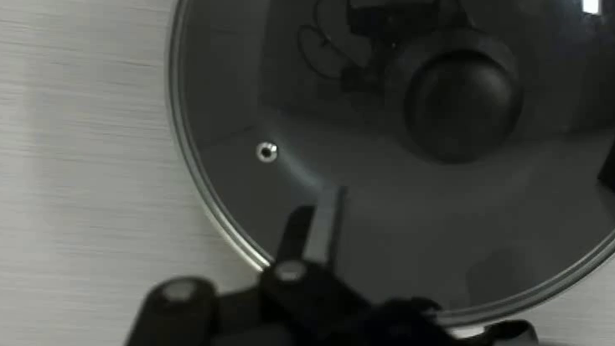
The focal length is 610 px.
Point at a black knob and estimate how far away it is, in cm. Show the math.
Position in the image: (462, 95)
Endpoints: (419, 147), (500, 66)
Size in the image = √((500 − 419)² + (147 − 66)²) = 115 px
Physical size ≈ 4.8 cm
Distance = focal length × physical size ÷ size in the image = 610 × 4.8 ÷ 115 = 25.5 cm
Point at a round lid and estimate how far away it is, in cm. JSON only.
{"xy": [436, 62], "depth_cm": 26.1}
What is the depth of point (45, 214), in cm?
41.0
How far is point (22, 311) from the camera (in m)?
0.429
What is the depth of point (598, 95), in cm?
29.8
